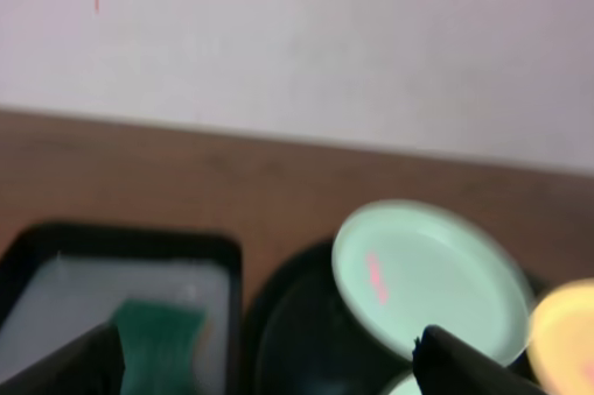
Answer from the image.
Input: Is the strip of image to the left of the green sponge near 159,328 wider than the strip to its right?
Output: No.
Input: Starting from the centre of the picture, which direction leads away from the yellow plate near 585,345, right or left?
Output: Left.
